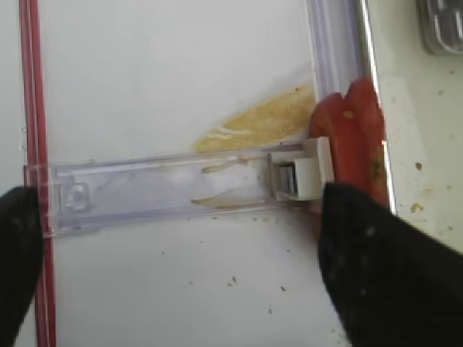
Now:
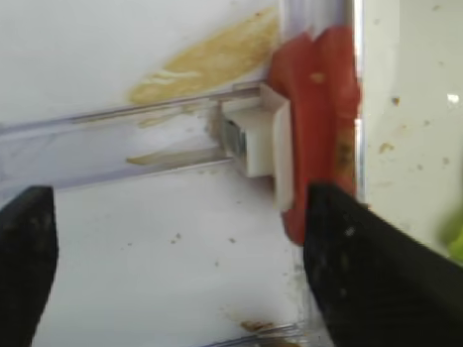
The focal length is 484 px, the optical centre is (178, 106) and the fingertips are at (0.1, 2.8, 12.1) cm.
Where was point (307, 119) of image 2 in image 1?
[344, 147]
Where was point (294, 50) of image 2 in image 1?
[330, 100]
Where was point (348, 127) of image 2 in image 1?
[377, 147]
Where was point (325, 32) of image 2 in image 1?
[352, 84]
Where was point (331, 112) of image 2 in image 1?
[363, 138]
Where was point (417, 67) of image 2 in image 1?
[433, 139]
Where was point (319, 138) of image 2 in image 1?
[355, 162]
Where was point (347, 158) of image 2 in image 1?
[379, 172]
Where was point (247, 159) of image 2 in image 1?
[297, 186]
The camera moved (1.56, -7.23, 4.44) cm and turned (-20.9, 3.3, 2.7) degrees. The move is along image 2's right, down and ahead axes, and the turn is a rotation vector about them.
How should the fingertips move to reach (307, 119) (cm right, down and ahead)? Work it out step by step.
In image 1: (344, 147)
Lens distortion: small
Without the rotation = (344, 147) rotated by (20.9, -3.3, -2.7) degrees = (317, -40)
Parallax in y = -40 - 119 = -159 px
Pixels from centre = -40 - 106 = -146 px
Depth = (focal length * move down - pixels from centre * move ahead) / parallax = (484 * (-7.23) - (-146) * 4.44) / (-159) = (-3499.32 - (-648.24)) / (-159) = -2851.08 / (-159) = 17.9 cm
Right of the camera = (x - centre x) * depth / focal length = (307 - 178) * 17.9 / 484 = 4.8 cm
Down from the camera = (y - centre y) * depth / focal length = (119 - 106) * 17.9 / 484 = 0.5 cm
Offset = (right, down, depth) - fingertips = (4.8, 0.5, 17.9) - (0.1, 2.8, 12.1) = (4.7, -2.3, 5.8) cm
Is that point where the fingertips would close? no
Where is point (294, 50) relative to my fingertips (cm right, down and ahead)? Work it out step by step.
In image 1: (330, 100)
Lens distortion: small
Without the rotation = (330, 100) rotated by (20.9, -3.3, -2.7) degrees = (305, -91)
Parallax in y = -91 - 50 = -141 px
Pixels from centre = -91 - 106 = -197 px
Depth = (focal length * move down - pixels from centre * move ahead) / parallax = (484 * (-7.23) - (-197) * 4.44) / (-141) = (-3499.32 - (-874.68)) / (-141) = -2624.64 / (-141) = 18.6 cm
Right of the camera = (x - centre x) * depth / focal length = (294 - 178) * 18.6 / 484 = 4.5 cm
Down from the camera = (y - centre y) * depth / focal length = (50 - 106) * 18.6 / 484 = -2.2 cm
Offset = (right, down, depth) - fingertips = (4.5, -2.2, 18.6) - (0.1, 2.8, 12.1) = (4.4, -5.0, 6.5) cm
Is that point where the fingertips would close? no
